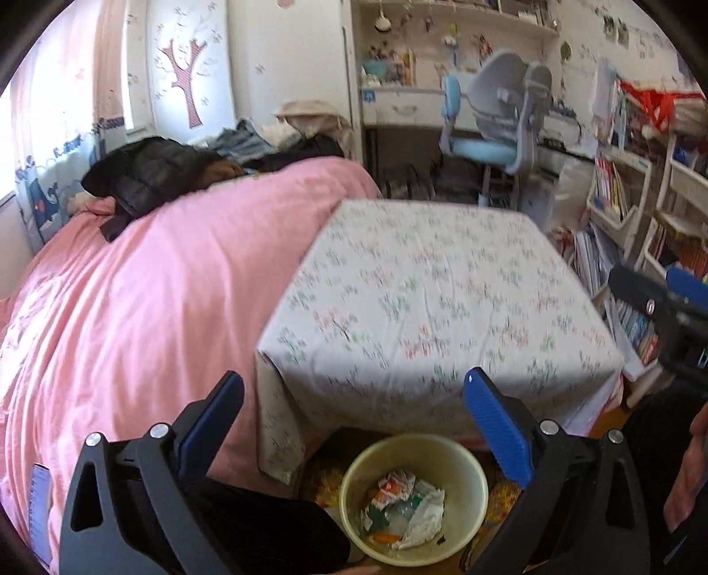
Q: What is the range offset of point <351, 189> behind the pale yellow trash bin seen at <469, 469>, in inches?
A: 17.1
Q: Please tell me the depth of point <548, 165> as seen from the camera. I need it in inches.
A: 36.8
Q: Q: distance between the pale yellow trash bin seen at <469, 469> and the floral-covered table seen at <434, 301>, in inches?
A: 10.4
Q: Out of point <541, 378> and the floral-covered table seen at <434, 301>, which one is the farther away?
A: floral-covered table seen at <434, 301>
